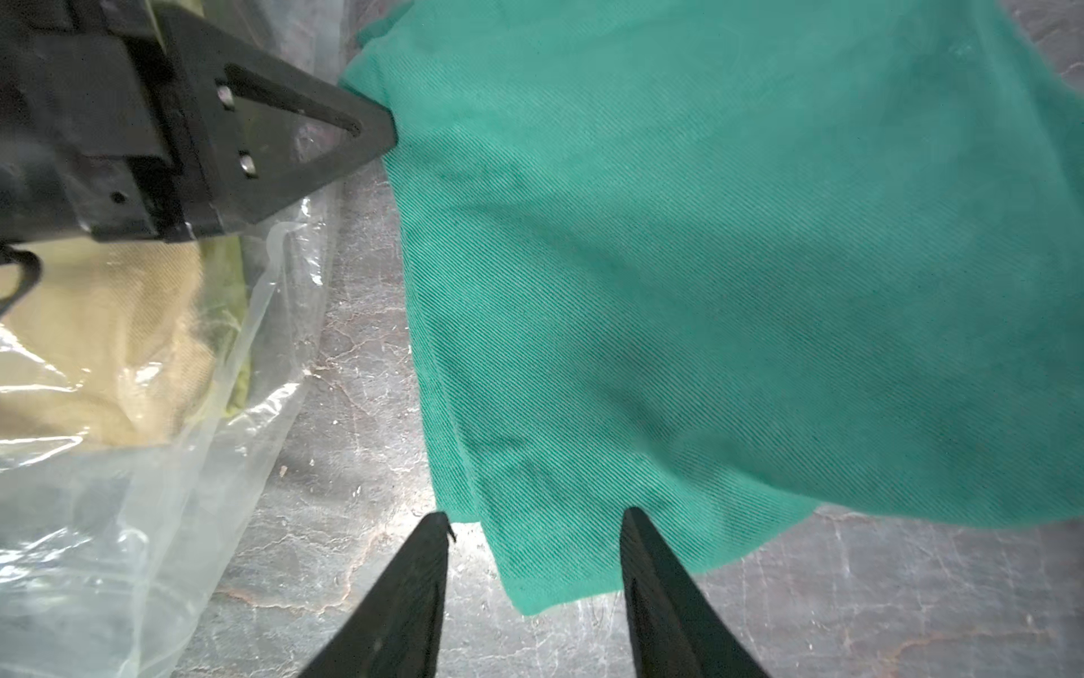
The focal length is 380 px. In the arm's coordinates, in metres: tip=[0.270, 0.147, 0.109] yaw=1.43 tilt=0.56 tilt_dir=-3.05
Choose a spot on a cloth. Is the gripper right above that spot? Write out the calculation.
Cloth: pixel (743, 213)
Where the gripper would land: (557, 474)
Gap right in the image ≈ 0.073 m
Gap up in the image ≈ 0.097 m
Image right, in the arm's axes = (cos(yaw), sin(yaw)) = (cos(1.43), sin(1.43)) = (0.140, 0.990)
Image up, in the arm's axes = (-sin(yaw), cos(yaw)) = (-0.990, 0.140)
Move = gap right × image right + gap up × image up = 0.073 × (0.140, 0.990) + 0.097 × (-0.990, 0.140) = (-0.086, 0.086) m
Goal = tip + move = (0.270, 0.147) + (-0.086, 0.086) = (0.184, 0.233) m
Distance to move = √((-0.086)² + 0.086²) = 0.122 m
Lined up (within 0.02 m)? 0.122 ≥ 0.02, so no
